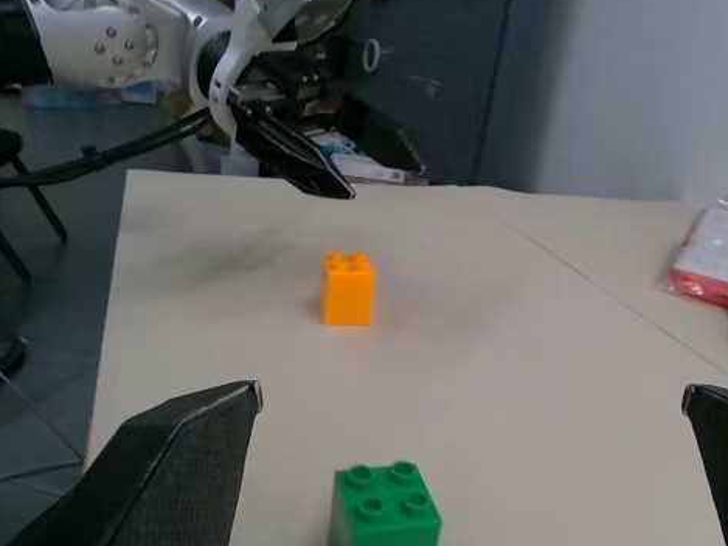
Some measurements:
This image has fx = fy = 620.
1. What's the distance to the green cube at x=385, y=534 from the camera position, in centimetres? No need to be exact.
Approximately 19 centimetres.
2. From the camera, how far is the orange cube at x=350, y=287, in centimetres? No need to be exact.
Close to 38 centimetres.
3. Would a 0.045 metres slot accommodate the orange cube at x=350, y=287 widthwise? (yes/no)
yes
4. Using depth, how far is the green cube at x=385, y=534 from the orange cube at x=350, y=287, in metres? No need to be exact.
It's about 0.21 metres.
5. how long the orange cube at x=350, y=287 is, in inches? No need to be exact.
Roughly 2 inches at its longest.
